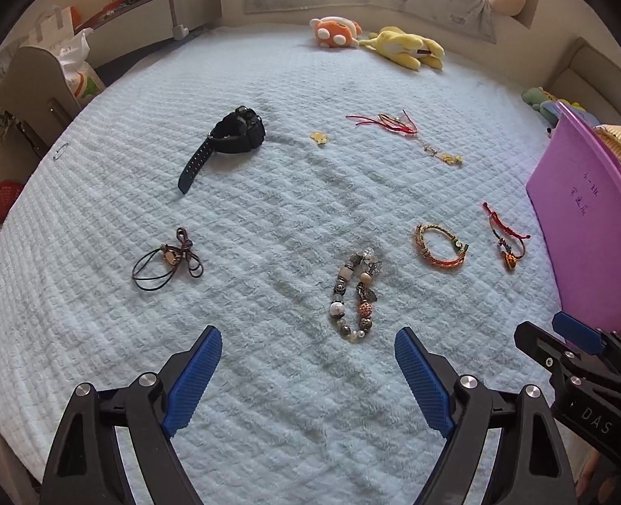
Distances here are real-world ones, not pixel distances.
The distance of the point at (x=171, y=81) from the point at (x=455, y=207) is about 63.2 centimetres.
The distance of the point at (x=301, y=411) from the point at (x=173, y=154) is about 33.6 centimetres.
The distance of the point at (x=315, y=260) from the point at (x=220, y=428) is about 16.3 centimetres.
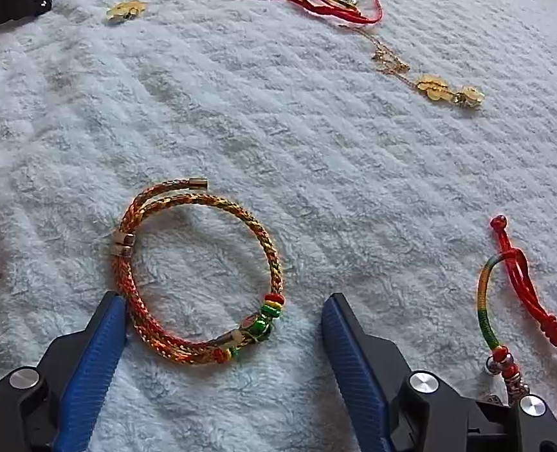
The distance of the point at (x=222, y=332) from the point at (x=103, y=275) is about 4.1 centimetres.
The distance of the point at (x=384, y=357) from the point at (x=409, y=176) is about 8.7 centimetres.
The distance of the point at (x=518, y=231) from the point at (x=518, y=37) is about 23.8 centimetres.
